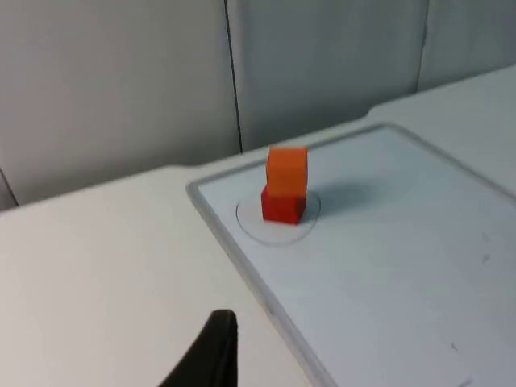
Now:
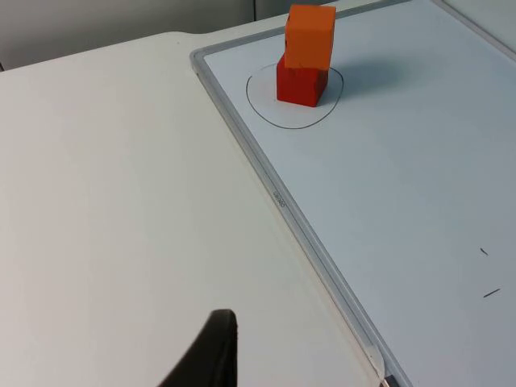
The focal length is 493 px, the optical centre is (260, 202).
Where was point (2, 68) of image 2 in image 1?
[17, 203]
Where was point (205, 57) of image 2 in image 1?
[200, 187]
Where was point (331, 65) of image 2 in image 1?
[308, 191]
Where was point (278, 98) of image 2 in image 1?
[264, 219]
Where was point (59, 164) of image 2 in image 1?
[70, 291]
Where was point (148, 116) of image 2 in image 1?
[150, 241]
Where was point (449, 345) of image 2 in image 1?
out of view
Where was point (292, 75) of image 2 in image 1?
[274, 201]
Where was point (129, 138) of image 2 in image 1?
[133, 262]
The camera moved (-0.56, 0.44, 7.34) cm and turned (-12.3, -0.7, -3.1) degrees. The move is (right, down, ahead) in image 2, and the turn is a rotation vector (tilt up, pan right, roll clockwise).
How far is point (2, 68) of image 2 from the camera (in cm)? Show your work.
In image 1: (17, 203)
Lens distortion: small
Without the rotation = (17, 203) rotated by (12.3, 0.7, 3.1) degrees = (22, 82)
Parallax in x = 22 − 2 = 20 px
Pixels from centre = 22 − 260 = -238 px
Depth = (focal length × move right − pixels from centre × move ahead) / parallax = (493 × (-0.56) − (-238) × 7.34) / 20 = (-276.08 − (-1746.92)) / 20 = 1470.84 / 20 = 73.5 cm
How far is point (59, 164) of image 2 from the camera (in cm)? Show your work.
In image 1: (70, 291)
Lens distortion: small
Without the rotation = (70, 291) rotated by (12.3, 0.7, 3.1) degrees = (78, 174)
Parallax in x = 78 − 59 = 19 px
Pixels from centre = 78 − 260 = -182 px
Depth = (focal length × move right − pixels from centre × move ahead) / parallax = (493 × (-0.56) − (-182) × 7.34) / 19 = (-276.08 − (-1335.88)) / 19 = 1059.8 / 19 = 55.8 cm
